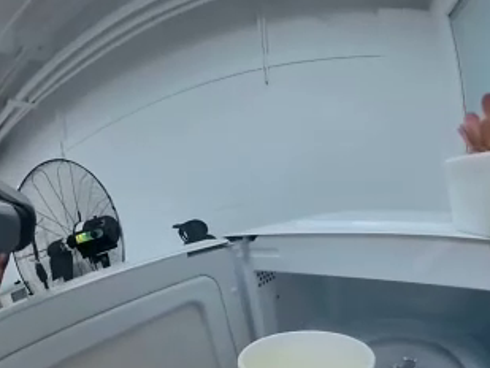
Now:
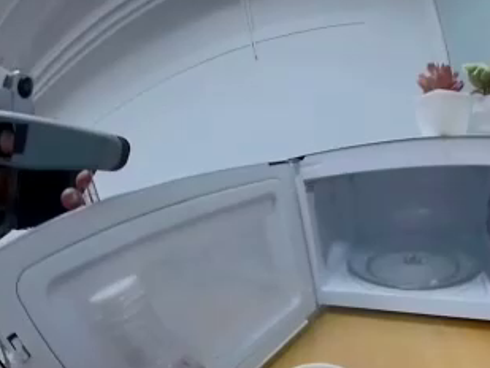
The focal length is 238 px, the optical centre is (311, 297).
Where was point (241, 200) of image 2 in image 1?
[136, 321]
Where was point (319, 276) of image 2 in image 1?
out of view
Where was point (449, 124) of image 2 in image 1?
out of view
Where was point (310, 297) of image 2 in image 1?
out of view
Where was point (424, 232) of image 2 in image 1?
[427, 316]
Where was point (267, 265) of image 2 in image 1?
out of view
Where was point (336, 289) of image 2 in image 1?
out of view
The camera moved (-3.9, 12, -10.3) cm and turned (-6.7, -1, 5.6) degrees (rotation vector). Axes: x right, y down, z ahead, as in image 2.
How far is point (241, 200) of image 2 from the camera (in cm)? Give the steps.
In image 1: (136, 321)
Lens distortion: too large to triangulate
Depth by eye ≈ 25.2 cm
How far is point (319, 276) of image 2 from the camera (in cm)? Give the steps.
In image 1: out of view, so can't triangulate
Depth by eye ≈ 40.0 cm
